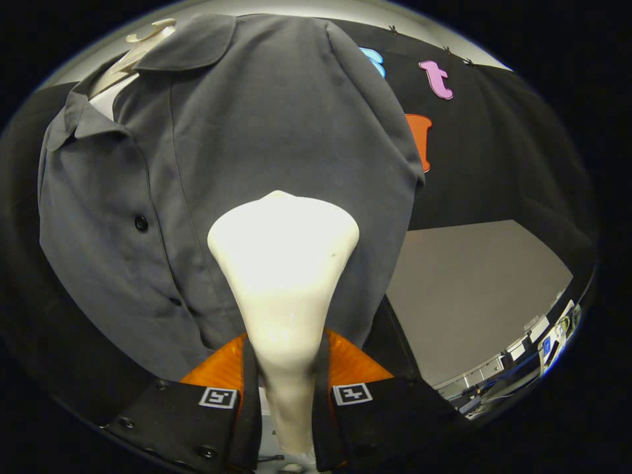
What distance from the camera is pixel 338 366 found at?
86 mm

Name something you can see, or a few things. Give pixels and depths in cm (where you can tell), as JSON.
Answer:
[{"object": "collar", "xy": [197, 46]}, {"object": "cream plastic garment steamer", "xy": [283, 263]}, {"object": "hanging grey button-up shirt", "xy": [227, 131], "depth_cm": 14.2}]

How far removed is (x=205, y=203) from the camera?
6.28 inches

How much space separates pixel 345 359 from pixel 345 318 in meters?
0.131

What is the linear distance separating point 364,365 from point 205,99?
226 mm

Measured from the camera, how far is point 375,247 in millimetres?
185

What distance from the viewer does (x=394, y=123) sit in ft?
0.483

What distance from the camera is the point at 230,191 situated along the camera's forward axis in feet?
0.526

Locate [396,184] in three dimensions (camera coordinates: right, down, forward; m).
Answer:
(0.067, -0.049, 0.163)

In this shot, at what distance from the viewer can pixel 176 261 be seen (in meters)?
0.171

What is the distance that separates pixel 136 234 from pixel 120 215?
0.028 meters

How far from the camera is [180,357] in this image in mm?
218

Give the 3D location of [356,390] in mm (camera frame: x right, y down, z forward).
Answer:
(18, 66, 61)

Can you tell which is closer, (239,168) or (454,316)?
(239,168)

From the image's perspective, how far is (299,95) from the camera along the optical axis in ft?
0.451

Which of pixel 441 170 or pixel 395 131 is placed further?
pixel 441 170

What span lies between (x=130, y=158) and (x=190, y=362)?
12.08 inches
